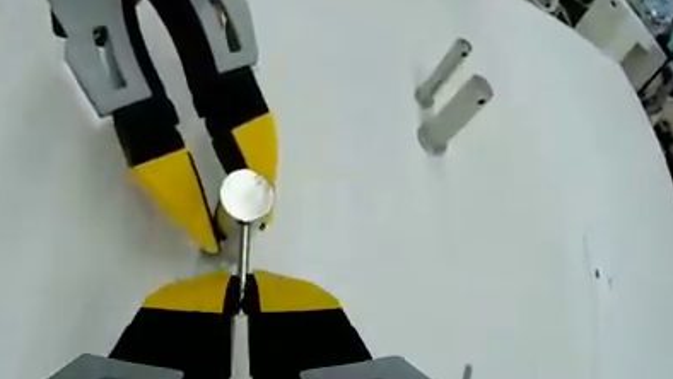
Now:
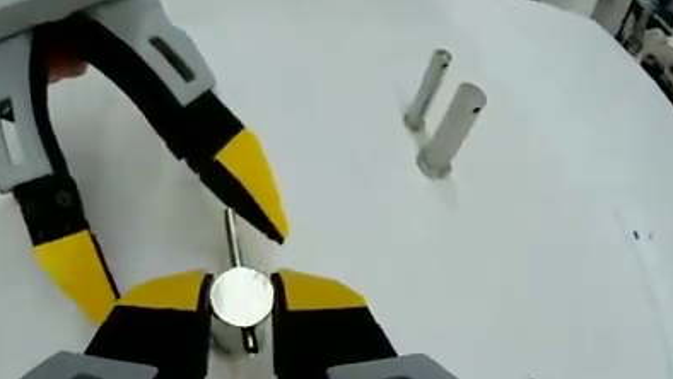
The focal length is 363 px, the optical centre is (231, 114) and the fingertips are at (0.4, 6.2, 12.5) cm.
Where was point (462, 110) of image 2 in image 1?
[469, 98]
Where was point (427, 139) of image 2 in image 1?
[431, 116]
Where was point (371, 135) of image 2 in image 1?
[381, 105]
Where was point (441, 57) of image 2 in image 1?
[462, 46]
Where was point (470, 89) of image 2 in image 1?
[480, 82]
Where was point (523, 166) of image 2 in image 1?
[511, 168]
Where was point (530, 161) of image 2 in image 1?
[518, 166]
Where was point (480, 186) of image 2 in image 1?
[468, 174]
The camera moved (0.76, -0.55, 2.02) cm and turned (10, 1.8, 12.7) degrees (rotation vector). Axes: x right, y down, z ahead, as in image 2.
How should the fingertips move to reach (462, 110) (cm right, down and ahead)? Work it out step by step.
Same point in image 1: (469, 98)
Lens distortion: too large to triangulate
Depth by eye ≈ 17.8 cm
Right of the camera ≈ 13.2 cm
Down from the camera ≈ -0.2 cm
Offset = (right, down, depth) − fingertips = (13.2, -0.2, 17.8) − (0.4, 6.2, 12.5) = (12.8, -6.4, 5.3) cm
Would the fingertips close on that exact spot? no
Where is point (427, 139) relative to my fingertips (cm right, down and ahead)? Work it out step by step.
Same point in image 1: (431, 116)
Lens distortion: too large to triangulate
Depth by eye ≈ 23.6 cm
Right of the camera ≈ 14.2 cm
Down from the camera ≈ 1.8 cm
Offset = (right, down, depth) − fingertips = (14.2, 1.8, 23.6) − (0.4, 6.2, 12.5) = (13.8, -4.4, 11.1) cm
Would the fingertips close on that exact spot? no
